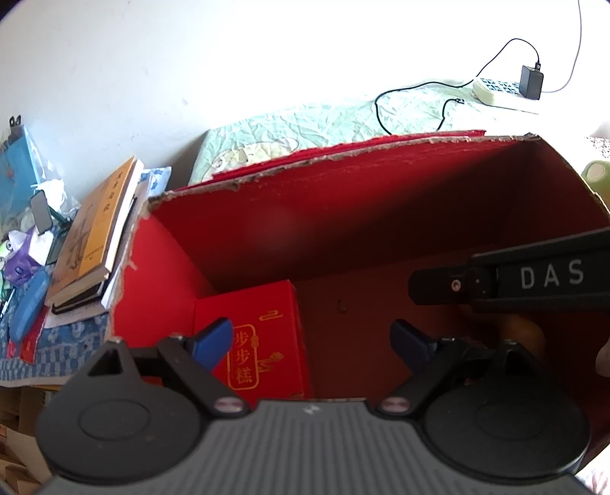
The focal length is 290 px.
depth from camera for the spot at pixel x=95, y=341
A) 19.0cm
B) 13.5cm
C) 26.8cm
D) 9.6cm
C)
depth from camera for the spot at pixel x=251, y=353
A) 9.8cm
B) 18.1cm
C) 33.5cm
B)
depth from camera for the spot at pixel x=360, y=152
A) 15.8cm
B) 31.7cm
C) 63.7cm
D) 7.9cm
A)
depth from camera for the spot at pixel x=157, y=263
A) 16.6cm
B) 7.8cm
A)
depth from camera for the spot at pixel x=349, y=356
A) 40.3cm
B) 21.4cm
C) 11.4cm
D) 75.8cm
B)
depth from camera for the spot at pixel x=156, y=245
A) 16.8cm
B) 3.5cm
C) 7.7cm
A)
